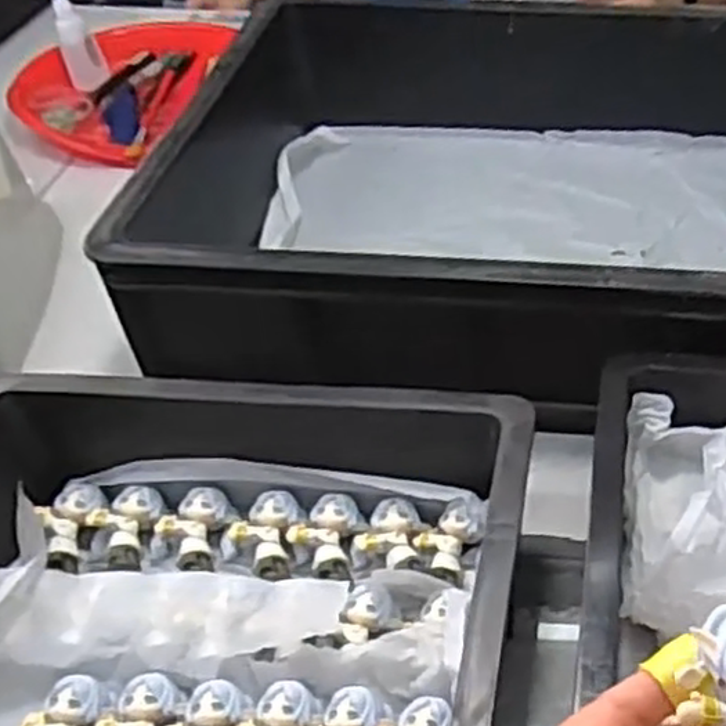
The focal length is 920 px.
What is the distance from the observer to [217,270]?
22.96 inches

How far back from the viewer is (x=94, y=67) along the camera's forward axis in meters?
1.055

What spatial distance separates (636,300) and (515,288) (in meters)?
0.069

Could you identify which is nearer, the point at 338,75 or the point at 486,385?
the point at 486,385

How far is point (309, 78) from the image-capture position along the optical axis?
888mm

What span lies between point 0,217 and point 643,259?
1.591 ft

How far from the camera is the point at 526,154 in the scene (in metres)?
0.842

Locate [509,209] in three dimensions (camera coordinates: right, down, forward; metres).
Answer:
(0.127, -0.125, 0.804)

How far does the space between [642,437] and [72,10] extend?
0.765m

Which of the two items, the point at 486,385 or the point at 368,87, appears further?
the point at 368,87

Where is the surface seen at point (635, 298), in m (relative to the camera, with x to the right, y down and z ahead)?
(0.155, -0.036, 0.520)

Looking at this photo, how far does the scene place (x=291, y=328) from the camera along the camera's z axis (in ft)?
1.966

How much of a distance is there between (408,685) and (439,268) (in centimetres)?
23.8

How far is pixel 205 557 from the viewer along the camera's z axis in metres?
0.529

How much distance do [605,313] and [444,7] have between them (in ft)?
1.385

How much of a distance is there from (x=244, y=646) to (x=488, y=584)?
14.4 centimetres

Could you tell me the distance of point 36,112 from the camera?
985 millimetres

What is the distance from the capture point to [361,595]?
18.65 inches

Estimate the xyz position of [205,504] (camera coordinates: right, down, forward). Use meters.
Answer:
(-0.086, 0.083, 0.544)

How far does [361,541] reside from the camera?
516mm
